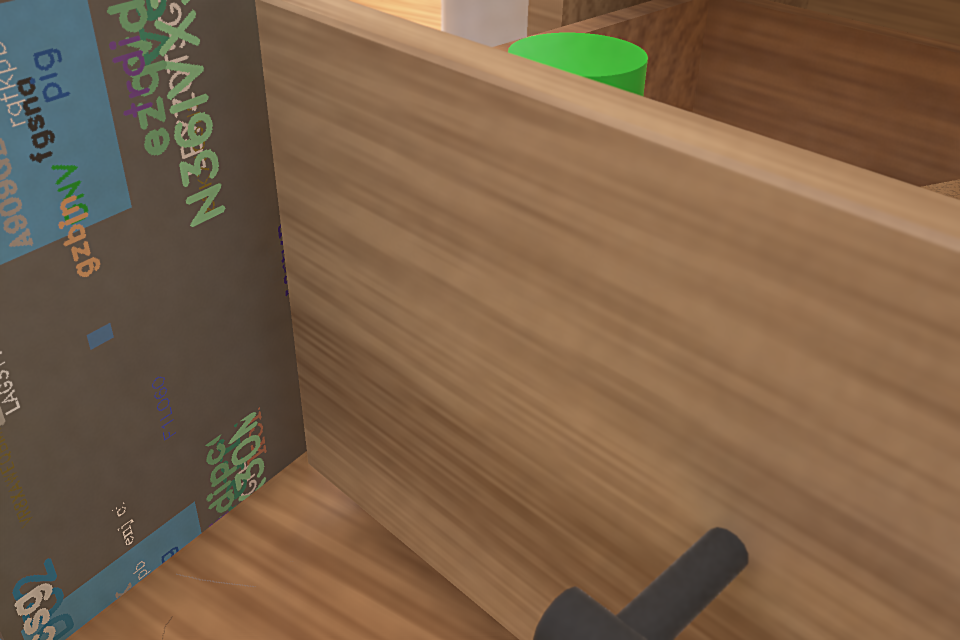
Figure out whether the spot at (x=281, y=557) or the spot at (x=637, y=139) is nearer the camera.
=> The spot at (x=637, y=139)
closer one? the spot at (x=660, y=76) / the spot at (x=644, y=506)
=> The spot at (x=644, y=506)
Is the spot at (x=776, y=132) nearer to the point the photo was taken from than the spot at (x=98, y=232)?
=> No
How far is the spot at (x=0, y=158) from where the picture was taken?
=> About 169 mm
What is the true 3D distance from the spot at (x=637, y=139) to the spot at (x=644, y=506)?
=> About 65 mm
